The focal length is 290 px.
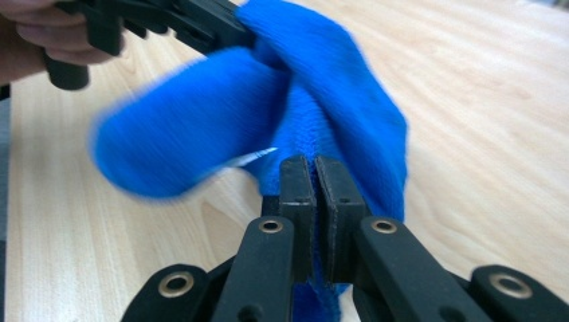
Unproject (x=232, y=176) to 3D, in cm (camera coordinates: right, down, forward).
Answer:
(-3.9, 1.1, 22.5)

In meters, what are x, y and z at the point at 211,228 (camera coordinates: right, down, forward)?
(-0.049, 0.045, 0.197)

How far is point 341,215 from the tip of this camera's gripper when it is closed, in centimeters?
3.9

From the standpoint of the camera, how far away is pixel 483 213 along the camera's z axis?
0.617 ft

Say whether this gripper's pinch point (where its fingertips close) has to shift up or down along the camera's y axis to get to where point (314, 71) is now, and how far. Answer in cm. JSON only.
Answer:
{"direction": "up", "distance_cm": 4.6}

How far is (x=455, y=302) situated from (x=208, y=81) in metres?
0.119

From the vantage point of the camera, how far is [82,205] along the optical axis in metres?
0.219

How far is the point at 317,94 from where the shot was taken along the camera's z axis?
11.7cm

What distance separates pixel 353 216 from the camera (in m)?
0.075

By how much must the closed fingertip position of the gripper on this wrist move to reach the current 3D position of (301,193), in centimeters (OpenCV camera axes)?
(-0.4, 0.0, -3.4)

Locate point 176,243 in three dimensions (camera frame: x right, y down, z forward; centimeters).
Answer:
(-7.1, 5.4, 19.2)

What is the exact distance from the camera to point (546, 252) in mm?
169

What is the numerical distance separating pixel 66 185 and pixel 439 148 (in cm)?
29.9

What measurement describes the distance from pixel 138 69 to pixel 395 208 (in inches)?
13.14

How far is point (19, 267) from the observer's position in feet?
0.625

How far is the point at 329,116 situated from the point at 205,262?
123 mm

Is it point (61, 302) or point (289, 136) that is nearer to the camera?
point (289, 136)

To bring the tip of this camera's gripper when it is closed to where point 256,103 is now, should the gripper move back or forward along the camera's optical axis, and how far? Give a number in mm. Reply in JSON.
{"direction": "forward", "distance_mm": 27}

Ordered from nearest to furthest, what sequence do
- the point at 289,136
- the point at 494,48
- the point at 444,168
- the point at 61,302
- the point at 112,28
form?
1. the point at 289,136
2. the point at 112,28
3. the point at 61,302
4. the point at 444,168
5. the point at 494,48

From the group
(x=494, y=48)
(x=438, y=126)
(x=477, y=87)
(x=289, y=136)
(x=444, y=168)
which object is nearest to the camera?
(x=289, y=136)

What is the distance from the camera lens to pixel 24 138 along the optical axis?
0.903ft

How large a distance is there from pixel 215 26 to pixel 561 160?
0.253 meters

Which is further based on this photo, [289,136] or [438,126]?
[438,126]

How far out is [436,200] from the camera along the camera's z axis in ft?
0.646

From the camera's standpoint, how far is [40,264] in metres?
0.191

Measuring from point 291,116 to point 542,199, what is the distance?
7.40 inches

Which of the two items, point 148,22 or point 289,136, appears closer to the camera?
point 289,136
